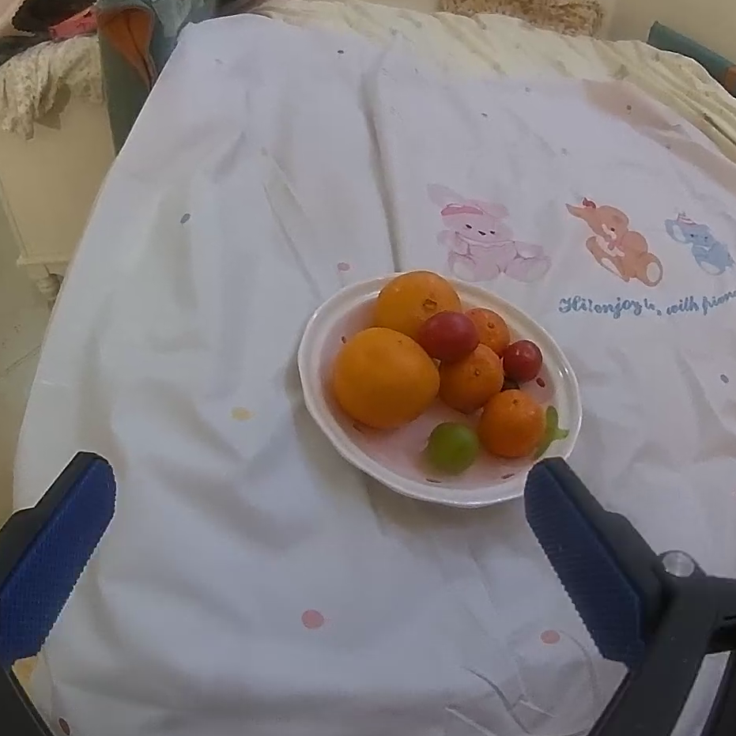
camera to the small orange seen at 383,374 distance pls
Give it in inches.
11.0 in.

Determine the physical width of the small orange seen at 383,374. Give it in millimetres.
61 mm.

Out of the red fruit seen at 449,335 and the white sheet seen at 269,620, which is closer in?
The white sheet.

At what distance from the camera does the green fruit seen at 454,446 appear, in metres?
0.277 m.

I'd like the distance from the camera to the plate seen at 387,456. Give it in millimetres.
287 mm.

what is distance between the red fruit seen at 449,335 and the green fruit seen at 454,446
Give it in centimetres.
6.9 cm.

